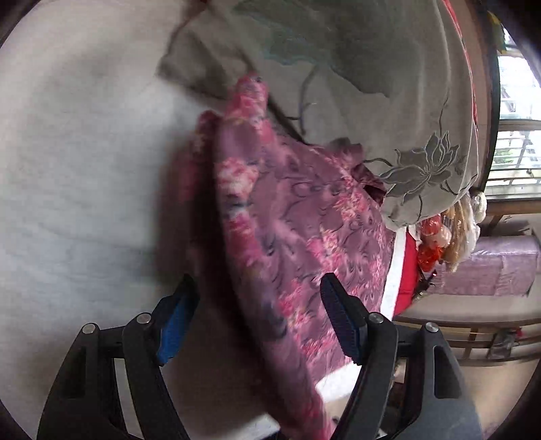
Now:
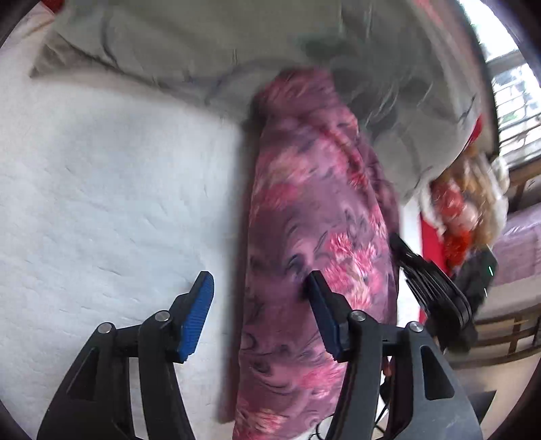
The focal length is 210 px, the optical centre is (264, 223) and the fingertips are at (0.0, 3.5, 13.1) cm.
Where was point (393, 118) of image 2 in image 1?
[419, 191]
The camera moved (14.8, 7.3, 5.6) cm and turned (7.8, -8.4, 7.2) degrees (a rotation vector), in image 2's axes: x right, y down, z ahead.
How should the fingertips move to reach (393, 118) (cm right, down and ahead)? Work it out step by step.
In image 1: (419, 191)
Lens distortion: too large to triangulate
Depth by eye ~ 20.0 cm
Right of the camera ~ 16.1 cm
Down from the camera ~ -13.0 cm
From the fingertips = (right, down, depth) - fingertips = (16.1, -13.0, 20.0) - (0.0, 3.5, 13.1) = (16.1, -16.5, 6.9) cm
Between the fingers? no
